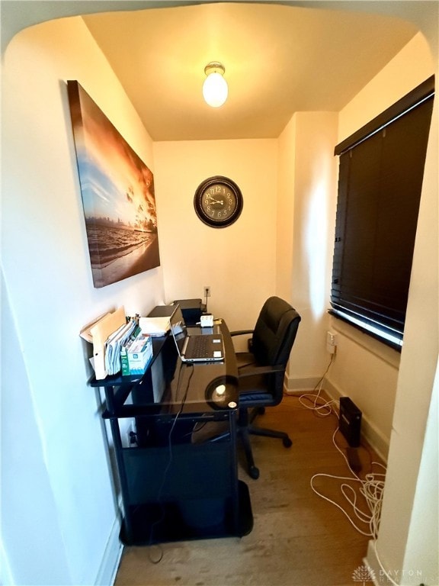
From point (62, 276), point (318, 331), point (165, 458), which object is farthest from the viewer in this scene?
point (318, 331)

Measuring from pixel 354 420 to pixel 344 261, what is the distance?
47.8 inches

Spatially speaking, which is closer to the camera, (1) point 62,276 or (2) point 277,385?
(1) point 62,276

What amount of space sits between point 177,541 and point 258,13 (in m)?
2.51

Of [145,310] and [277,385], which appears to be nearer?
[277,385]

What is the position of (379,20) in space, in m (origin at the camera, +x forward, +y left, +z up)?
(1.05, -0.75, 1.28)

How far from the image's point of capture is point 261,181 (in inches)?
91.2

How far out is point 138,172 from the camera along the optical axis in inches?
61.6

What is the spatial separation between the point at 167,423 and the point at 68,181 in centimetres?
112

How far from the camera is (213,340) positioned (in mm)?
1565

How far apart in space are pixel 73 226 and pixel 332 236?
1.97 metres

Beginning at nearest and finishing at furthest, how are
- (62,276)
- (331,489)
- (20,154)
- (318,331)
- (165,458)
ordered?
(20,154) < (62,276) < (165,458) < (331,489) < (318,331)

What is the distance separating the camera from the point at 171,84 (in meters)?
1.44

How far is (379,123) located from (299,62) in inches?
24.2

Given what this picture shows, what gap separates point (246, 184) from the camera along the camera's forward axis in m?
2.31

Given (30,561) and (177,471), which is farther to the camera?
(177,471)

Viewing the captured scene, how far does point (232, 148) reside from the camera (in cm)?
224

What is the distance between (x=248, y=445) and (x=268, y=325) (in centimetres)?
81

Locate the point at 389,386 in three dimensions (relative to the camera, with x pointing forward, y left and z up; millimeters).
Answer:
(1441, -1100, -603)

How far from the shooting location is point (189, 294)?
251 centimetres

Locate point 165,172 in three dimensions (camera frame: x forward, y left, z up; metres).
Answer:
(2.28, 0.55, 1.23)

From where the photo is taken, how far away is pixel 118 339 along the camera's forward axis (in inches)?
36.9

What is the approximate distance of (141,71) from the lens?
4.32ft
